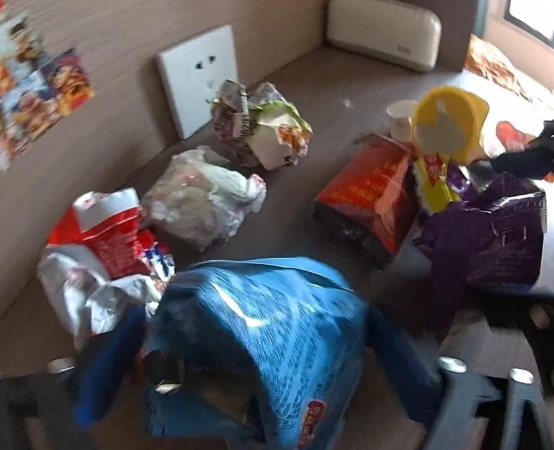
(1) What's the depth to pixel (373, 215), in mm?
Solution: 141 mm.
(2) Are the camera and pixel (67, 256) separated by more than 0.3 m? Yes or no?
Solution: No
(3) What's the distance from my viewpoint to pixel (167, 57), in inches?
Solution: Somewhere near 6.9 in.
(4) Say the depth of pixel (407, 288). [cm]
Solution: 15.1 cm, roughly.
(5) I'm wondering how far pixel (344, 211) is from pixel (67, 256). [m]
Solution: Approximately 0.141 m.
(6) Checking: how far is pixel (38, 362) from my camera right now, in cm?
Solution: I'd estimate 12.0 cm.
